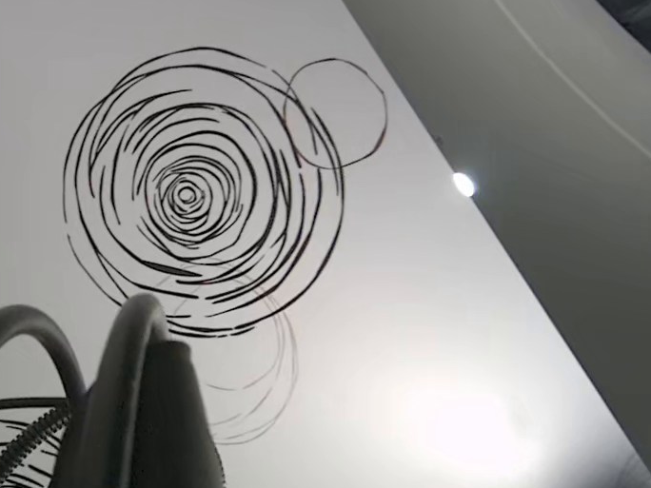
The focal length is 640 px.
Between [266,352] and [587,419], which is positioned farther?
[587,419]

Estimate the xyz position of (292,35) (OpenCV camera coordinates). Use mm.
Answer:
(-45, -221, 772)

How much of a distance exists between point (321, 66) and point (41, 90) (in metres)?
0.322

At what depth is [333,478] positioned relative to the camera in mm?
783

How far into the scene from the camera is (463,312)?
82.4 centimetres

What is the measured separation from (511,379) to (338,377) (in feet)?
0.623

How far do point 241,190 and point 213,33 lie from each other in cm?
17.2

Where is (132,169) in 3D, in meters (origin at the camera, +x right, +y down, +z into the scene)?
(-0.220, -0.082, 0.720)

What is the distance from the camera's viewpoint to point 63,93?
2.291 feet

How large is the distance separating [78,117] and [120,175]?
0.081 meters

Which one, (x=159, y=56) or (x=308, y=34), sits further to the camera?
(x=308, y=34)

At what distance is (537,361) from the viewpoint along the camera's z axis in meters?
0.846

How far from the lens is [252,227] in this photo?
0.759 metres

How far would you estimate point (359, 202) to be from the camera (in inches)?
31.18

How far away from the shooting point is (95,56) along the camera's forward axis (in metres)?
0.709

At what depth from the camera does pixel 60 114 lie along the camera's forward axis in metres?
0.697

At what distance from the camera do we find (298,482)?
77.2 cm

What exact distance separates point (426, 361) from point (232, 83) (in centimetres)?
37.0

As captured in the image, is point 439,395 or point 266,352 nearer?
point 266,352

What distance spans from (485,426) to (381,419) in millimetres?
115

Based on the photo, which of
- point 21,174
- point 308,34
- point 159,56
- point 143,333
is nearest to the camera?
point 143,333

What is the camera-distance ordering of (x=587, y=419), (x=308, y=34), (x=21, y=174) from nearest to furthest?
1. (x=21, y=174)
2. (x=308, y=34)
3. (x=587, y=419)

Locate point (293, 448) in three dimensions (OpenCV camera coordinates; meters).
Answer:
(-0.041, 0.223, 0.770)
